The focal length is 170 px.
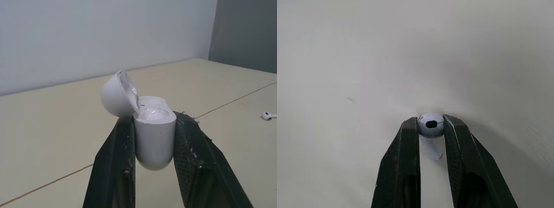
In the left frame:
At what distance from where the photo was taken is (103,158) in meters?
0.064

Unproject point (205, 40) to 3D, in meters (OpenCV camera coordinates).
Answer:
(0.336, -0.319, 0.853)

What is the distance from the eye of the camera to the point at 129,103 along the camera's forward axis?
7.9 cm

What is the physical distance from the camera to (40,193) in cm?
20.3

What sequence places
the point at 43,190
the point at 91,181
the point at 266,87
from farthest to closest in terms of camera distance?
the point at 266,87
the point at 43,190
the point at 91,181

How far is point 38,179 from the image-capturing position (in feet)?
0.713

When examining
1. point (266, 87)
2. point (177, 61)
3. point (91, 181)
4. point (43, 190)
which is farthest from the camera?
point (177, 61)

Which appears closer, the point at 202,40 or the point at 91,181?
the point at 91,181

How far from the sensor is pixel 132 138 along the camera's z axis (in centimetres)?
6.9

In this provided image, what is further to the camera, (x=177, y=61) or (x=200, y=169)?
(x=177, y=61)

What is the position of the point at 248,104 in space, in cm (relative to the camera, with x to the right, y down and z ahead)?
(25.7, 0.1, 39.3)

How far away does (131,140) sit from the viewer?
0.068 meters

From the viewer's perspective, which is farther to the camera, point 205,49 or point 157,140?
point 205,49

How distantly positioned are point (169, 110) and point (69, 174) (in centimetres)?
20.3

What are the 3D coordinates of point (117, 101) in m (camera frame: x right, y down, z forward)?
(-0.010, -0.001, 0.079)

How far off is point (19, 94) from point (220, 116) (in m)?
0.523

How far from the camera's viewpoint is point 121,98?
78 mm

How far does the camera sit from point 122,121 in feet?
0.253

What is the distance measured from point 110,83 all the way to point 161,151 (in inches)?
1.54

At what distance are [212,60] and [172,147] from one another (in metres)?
0.924

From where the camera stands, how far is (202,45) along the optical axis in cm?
85.6

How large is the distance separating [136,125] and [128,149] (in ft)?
0.054
